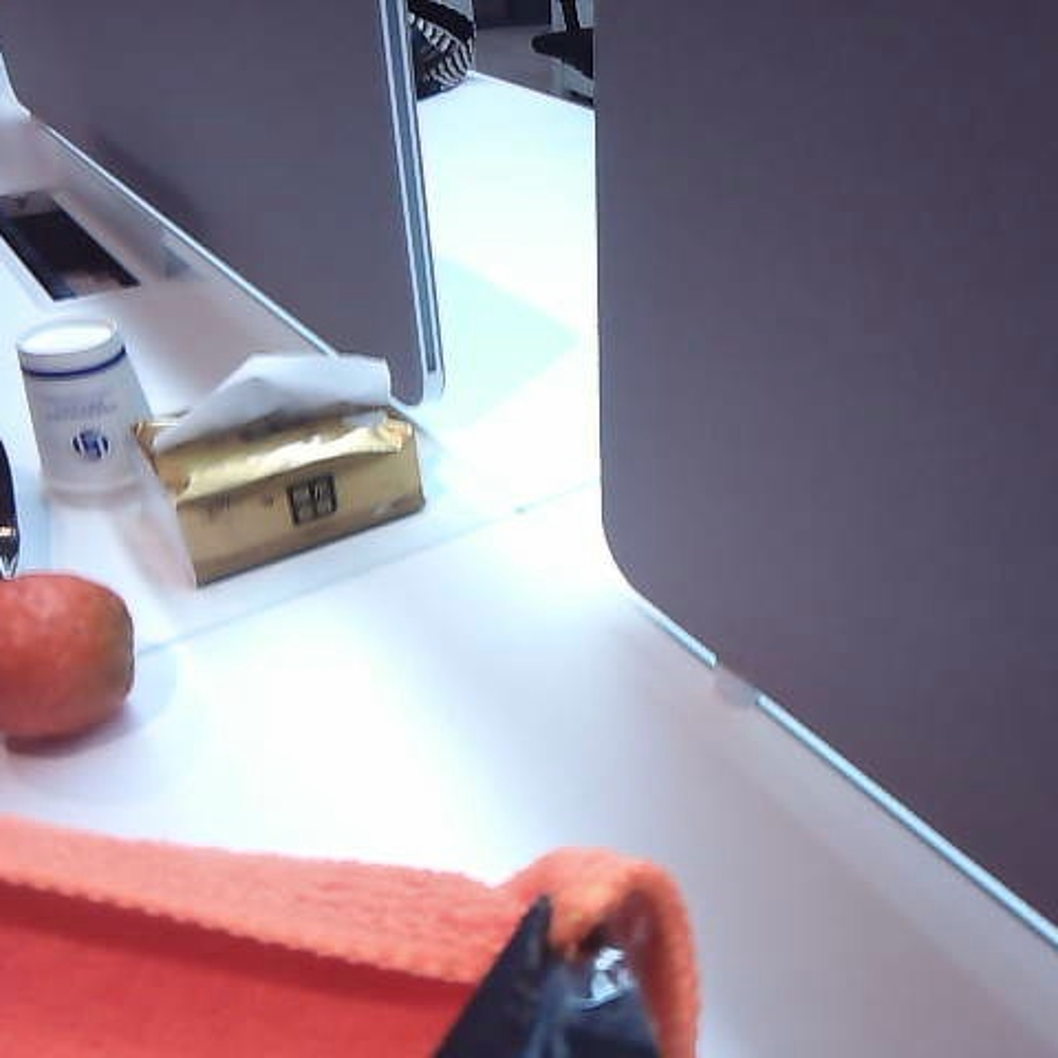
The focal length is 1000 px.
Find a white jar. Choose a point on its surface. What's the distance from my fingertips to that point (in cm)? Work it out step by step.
Where the fingertips would meet: at (571, 915), depth ≈ 9.6 cm
White jar: at (87, 397), depth ≈ 57.9 cm
Forward = object depth - fingertip depth = 57.9 - 9.6 = 48.3 cm
Right of the fingertips ≈ -32.3 cm
Down from the fingertips ≈ -11.1 cm
Distance = sqrt(forward^2 + right^2 + down^2) = sqrt(48.3^2 + (-32.3)^2 + (-11.1)^2) = 59.2 cm
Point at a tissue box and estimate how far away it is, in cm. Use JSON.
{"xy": [258, 494], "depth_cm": 53.9}
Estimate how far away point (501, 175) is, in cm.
126.0
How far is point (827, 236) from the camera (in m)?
0.329
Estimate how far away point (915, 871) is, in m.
0.407
